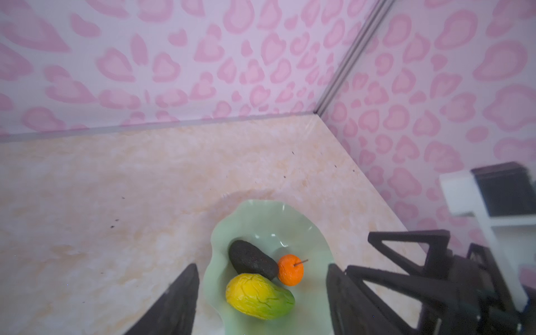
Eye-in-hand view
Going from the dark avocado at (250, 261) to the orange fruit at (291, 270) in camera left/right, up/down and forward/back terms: 7.1 centimeters right, 2.4 centimeters down and 1.9 centimeters forward.
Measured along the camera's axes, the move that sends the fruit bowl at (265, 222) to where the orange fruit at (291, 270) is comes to 4.5 centimeters right, 6.5 centimeters down and 4.9 centimeters back.
